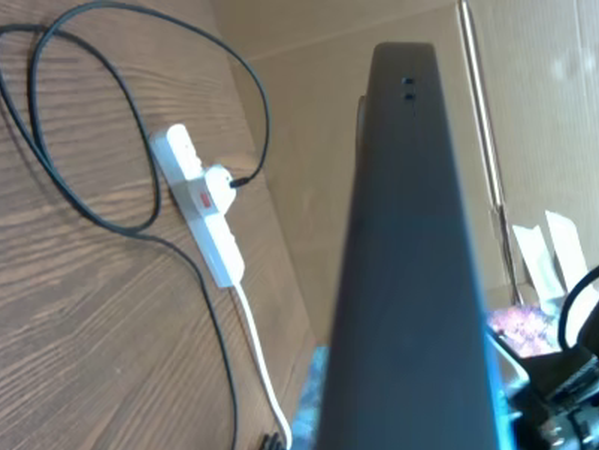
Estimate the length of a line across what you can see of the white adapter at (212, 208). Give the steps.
Physical span ≈ 19.9 cm
Edge pixels: (172, 125), (242, 269)
Apparent span = √((242 - 172)² + (269 - 125)²) = 160 px
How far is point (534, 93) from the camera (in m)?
0.903
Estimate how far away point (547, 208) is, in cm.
97.4
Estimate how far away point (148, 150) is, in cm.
53.1
